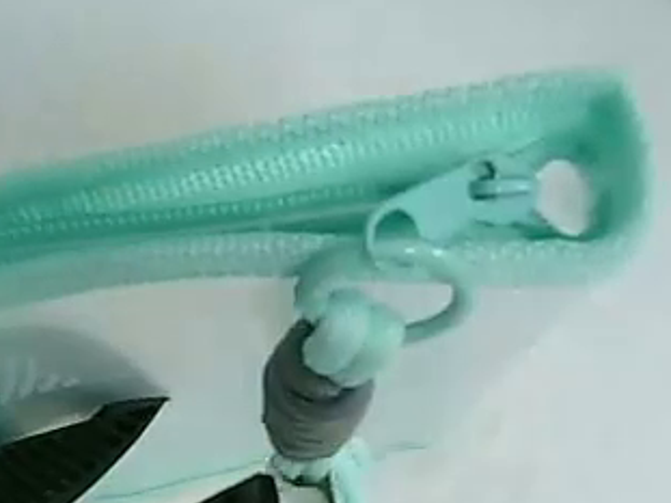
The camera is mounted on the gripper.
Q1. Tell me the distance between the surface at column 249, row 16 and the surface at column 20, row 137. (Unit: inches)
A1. 4.4 in

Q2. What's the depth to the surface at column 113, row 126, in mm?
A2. 380 mm

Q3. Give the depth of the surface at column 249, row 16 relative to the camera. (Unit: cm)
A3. 41.8 cm

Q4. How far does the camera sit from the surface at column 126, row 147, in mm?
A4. 377 mm

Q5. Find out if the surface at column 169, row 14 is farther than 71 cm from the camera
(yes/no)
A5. No

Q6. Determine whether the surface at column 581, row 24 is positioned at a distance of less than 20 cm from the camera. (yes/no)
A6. No

